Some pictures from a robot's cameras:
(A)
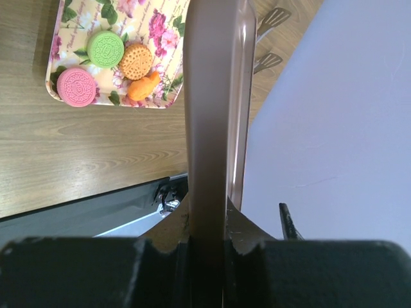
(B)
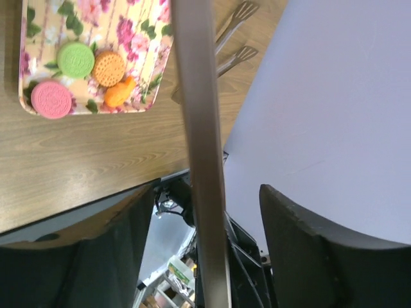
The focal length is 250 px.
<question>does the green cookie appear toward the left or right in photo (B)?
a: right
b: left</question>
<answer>b</answer>
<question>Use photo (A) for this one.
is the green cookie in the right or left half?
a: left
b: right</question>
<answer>a</answer>
